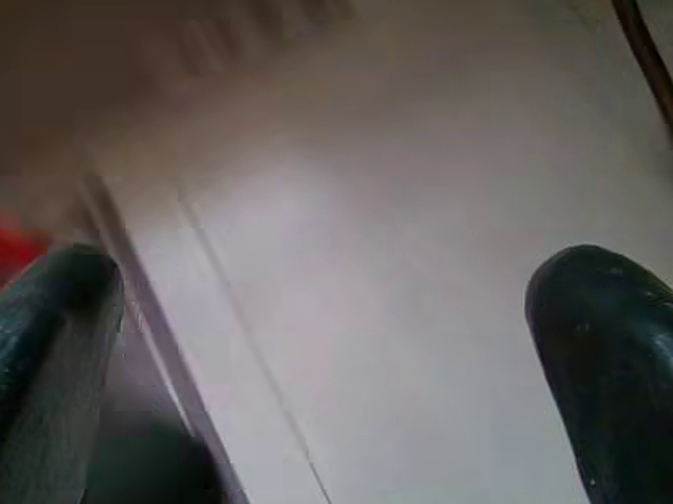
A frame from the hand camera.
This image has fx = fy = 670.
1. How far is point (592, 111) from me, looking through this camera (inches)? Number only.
33
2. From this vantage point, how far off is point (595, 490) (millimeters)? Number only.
84
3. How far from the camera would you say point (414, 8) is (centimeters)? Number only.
89
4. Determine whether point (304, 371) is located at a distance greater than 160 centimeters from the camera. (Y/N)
N.
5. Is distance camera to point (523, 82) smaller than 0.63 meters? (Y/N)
N.
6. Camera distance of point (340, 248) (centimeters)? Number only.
80
